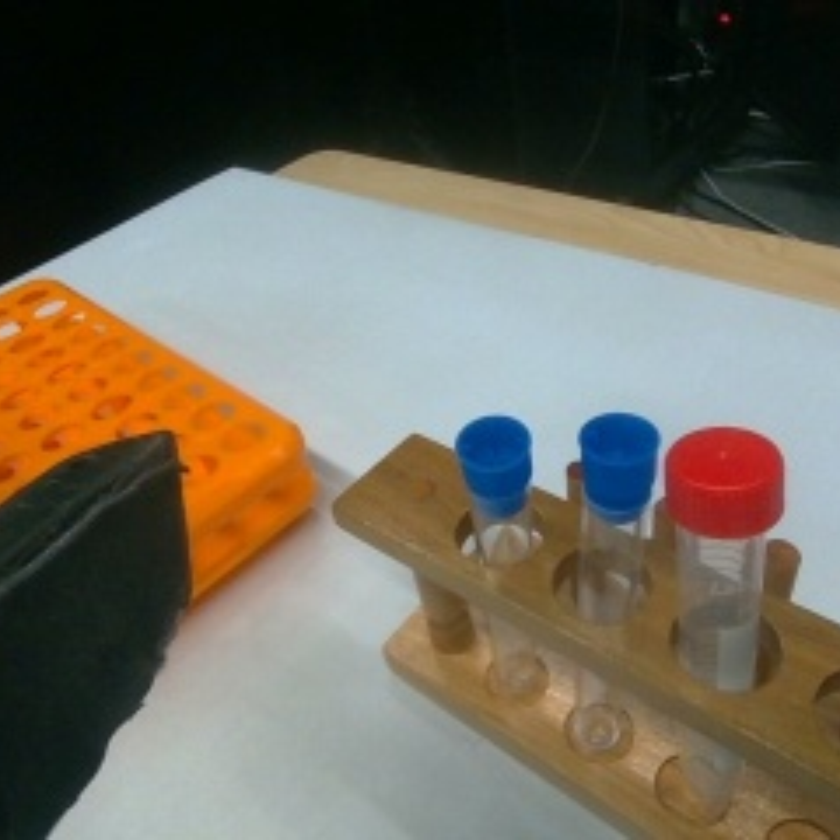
I'd like to know the width of the red cap. (in inches) Leave out the unit.
Answer: 0.8
What's the depth to the orange rack at (x=29, y=379)? (in inches) Leave out the unit.
Answer: 13.5
